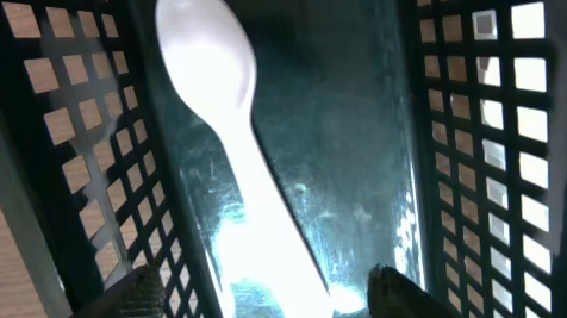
Input: In which lateral direction, left or right, does the white spoon at (206, 49) sit relative to the gripper?
Output: left
Input: How far must the jaws travel forward to reach the level of the white spoon at (206, 49)?
Output: 7.4 centimetres
